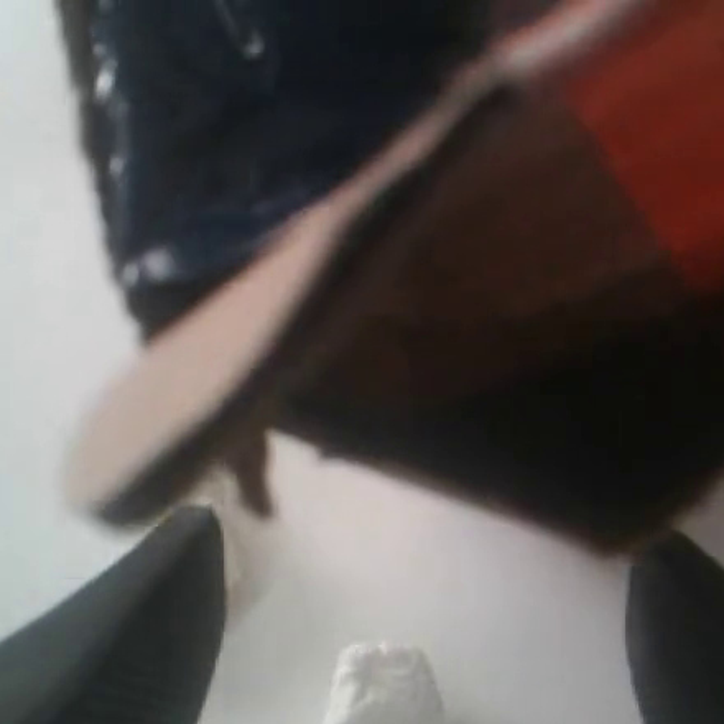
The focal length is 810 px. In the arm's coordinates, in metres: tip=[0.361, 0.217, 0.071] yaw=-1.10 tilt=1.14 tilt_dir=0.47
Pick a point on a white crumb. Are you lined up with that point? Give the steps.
White crumb: at (377, 706)
Spot straight below the gripper: (425, 690)
Offset right in the picture ≈ -0.009 m
Offset up in the picture ≈ -0.003 m
Picture right, in the arm's axes = (cos(yaw), sin(yaw)) = (cos(-1.10), sin(-1.10)) = (0.454, -0.891)
Picture up, in the arm's axes = (-sin(yaw), cos(yaw)) = (0.891, 0.454)
Move = offset right * picture right + offset up * picture up = -0.009 * (0.454, -0.891) + (-0.003) * (0.891, 0.454) = (-0.007, 0.007) m
New position = tip + move = (0.361, 0.217) + (-0.007, 0.007) = (0.354, 0.224) m
Distance to move = sqrt((-0.007)^2 + 0.007^2) = 0.010 m
Lined up (within 0.02 m)? 0.010 < 0.02, so yes
